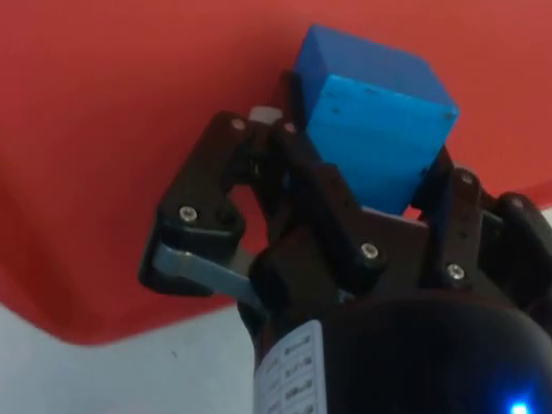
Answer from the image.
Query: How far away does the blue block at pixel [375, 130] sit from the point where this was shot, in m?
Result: Approximately 0.211 m.
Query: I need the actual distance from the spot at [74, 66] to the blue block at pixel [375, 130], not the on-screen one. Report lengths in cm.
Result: About 15.6 cm, straight-line.
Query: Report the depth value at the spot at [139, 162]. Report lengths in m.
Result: Depth: 0.324 m.
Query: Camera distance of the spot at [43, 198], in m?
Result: 0.327 m or so.
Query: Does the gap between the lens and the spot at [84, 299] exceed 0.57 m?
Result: No.
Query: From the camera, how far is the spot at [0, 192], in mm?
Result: I'd estimate 318 mm.
